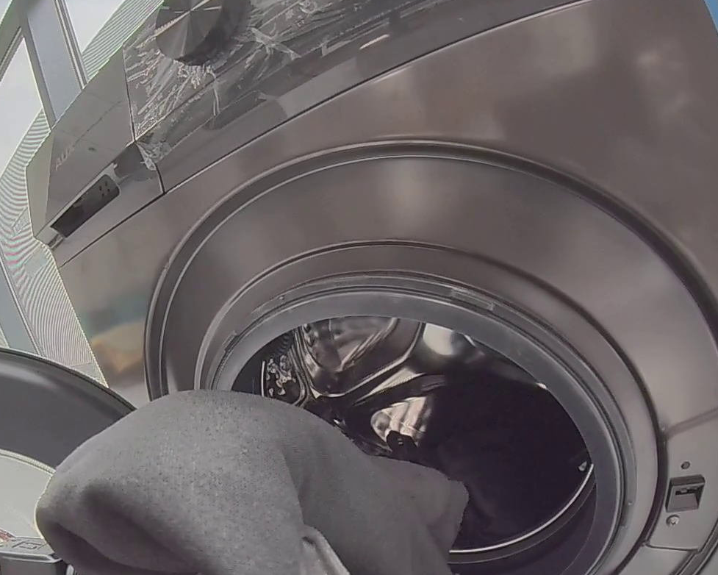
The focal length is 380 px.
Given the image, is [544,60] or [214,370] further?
[214,370]

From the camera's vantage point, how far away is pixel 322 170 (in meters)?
0.20

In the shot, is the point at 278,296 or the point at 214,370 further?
the point at 214,370

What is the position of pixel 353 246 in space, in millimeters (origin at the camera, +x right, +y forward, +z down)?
(-2, 210, -22)

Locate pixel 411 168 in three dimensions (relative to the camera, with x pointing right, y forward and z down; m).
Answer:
(0.026, 0.183, -0.057)

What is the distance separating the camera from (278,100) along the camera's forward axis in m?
0.19

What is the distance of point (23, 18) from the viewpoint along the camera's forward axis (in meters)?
0.90

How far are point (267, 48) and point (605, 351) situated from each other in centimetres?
22.5

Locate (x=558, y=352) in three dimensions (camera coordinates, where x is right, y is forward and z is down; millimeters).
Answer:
(102, 188, 31)

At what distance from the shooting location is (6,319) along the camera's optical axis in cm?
173.5

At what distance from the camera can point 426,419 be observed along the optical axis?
0.53 m

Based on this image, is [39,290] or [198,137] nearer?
[198,137]

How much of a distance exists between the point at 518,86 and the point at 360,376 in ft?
1.60

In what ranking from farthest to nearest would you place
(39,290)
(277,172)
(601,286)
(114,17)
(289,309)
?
1. (39,290)
2. (114,17)
3. (289,309)
4. (277,172)
5. (601,286)

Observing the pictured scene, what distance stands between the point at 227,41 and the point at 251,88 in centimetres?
3.1

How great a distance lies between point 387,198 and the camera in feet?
0.63

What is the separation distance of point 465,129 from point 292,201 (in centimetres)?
9.8

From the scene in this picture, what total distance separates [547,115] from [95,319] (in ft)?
1.28

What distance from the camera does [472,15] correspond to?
0.15m

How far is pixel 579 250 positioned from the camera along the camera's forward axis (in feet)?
0.56

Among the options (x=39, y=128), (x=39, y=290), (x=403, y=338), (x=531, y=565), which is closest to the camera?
(x=531, y=565)

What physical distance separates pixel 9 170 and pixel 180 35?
6.968 ft

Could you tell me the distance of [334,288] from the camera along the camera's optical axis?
8.67 inches
